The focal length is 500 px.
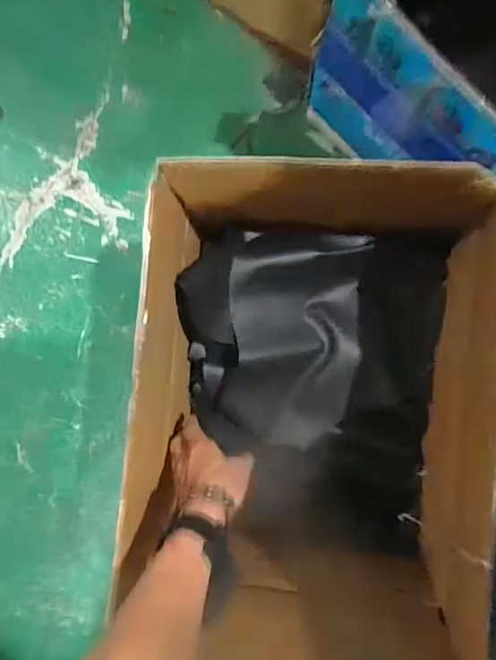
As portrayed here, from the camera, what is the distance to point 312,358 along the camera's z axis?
2.037 feet

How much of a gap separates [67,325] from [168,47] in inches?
17.37

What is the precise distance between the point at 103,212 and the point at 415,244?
0.446 m

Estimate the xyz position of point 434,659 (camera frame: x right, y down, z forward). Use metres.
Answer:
(0.193, 0.341, 0.515)

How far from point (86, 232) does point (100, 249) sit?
33mm

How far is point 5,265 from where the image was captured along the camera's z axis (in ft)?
2.478

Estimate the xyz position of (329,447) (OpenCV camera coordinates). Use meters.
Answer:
(0.100, 0.146, 0.618)

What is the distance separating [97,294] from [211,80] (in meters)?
0.373

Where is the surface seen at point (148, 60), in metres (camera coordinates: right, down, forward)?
(-0.148, -0.400, 0.740)

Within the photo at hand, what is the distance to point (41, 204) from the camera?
74.7 cm

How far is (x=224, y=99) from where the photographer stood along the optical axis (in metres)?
0.786

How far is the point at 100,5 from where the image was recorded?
0.724m

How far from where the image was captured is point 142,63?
739 millimetres

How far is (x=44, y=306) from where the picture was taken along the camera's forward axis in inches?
29.72

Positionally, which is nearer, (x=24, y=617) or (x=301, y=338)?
(x=301, y=338)

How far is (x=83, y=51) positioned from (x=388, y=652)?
0.869 metres

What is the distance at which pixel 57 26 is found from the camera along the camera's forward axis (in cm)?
72.9

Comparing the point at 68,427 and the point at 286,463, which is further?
the point at 68,427

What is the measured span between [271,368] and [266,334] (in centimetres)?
4.4

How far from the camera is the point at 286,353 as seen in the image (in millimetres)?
623

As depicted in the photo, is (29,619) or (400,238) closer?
(400,238)
